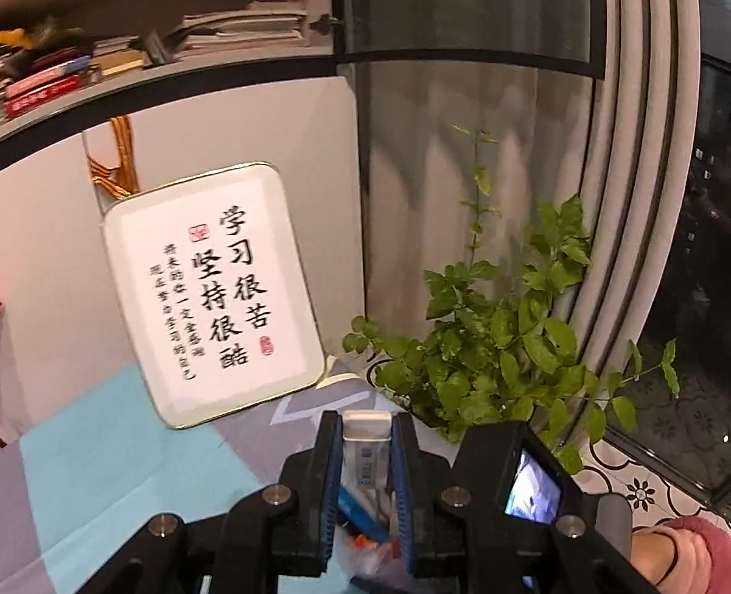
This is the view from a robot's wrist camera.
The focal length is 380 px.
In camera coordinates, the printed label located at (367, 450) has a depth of 0.116 meters.
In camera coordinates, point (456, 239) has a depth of 0.800 meters.
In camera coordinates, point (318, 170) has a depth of 0.742 meters.
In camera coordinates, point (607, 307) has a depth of 0.555 meters.
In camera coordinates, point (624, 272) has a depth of 0.510 meters.
